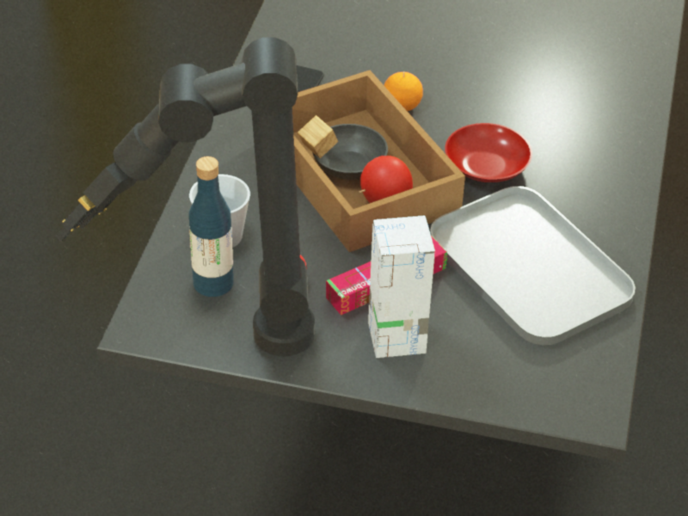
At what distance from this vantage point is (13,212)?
11.549 ft

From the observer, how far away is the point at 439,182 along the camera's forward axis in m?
2.346

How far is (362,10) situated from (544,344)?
0.862 m

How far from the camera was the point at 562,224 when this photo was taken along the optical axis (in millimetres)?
2391

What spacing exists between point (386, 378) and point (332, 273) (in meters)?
0.222

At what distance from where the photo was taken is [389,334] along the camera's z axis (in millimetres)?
2154

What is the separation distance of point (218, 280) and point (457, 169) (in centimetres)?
41.4

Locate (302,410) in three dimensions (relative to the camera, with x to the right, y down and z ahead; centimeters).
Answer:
(-8.4, 30.9, 311.3)

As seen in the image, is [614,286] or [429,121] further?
[429,121]

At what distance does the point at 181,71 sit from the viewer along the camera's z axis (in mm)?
1906

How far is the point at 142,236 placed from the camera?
136.68 inches

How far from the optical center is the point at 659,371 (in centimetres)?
321.0

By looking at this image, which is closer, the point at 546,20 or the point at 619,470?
the point at 546,20

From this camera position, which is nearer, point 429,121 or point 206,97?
point 206,97

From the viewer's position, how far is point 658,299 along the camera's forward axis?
132.42 inches

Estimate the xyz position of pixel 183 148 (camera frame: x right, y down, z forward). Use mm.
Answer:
(-385, -263, 3699)

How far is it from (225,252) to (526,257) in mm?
463
